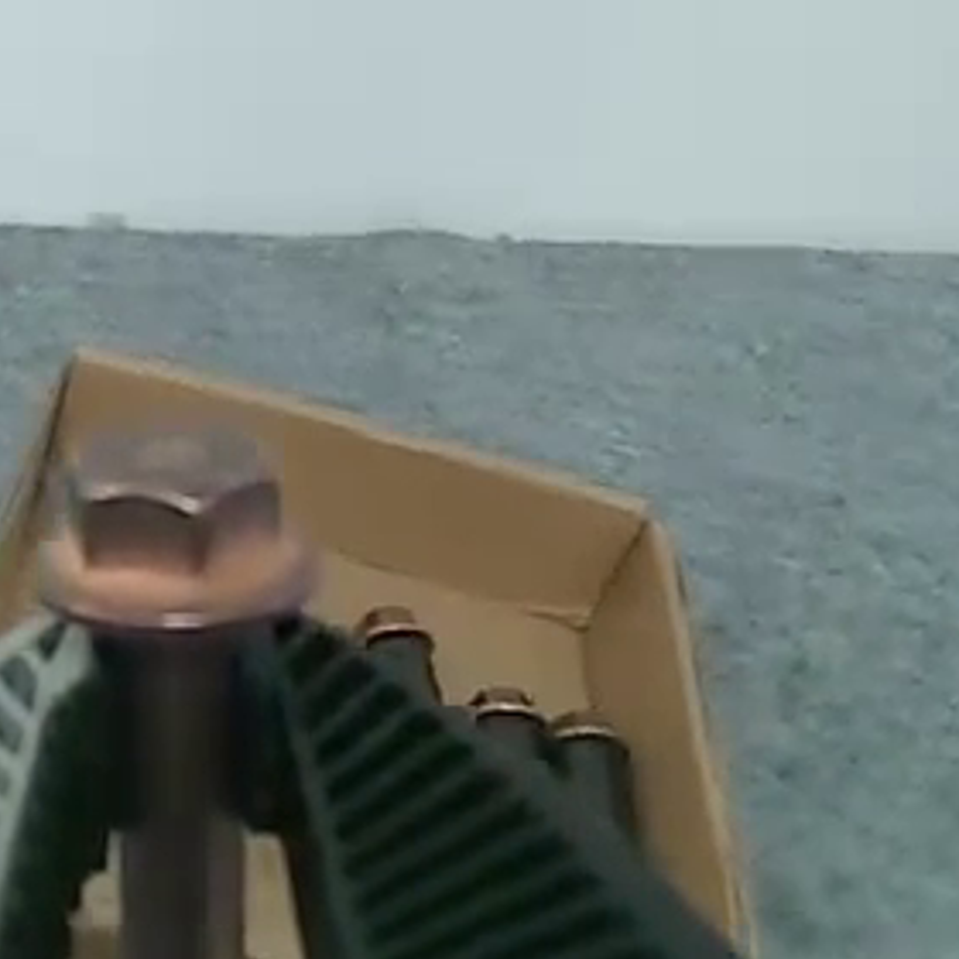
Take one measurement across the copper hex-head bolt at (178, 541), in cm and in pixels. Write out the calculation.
Real span ≈ 1.5 cm
Edges: (178, 433), (178, 628)
Span in the image = 628 - 433 = 195 px
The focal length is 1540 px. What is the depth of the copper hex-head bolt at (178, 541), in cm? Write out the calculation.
Distance from the camera = focal length * real span / span in the image = 1540 * 1.5 / 195 = 11.8 cm
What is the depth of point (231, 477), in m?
0.115
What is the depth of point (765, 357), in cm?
55.0
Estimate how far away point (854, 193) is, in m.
0.659
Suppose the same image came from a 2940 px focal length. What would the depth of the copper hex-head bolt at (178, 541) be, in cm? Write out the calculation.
Distance from the camera = focal length * real span / span in the image = 2940 * 1.5 / 195 = 22.6 cm
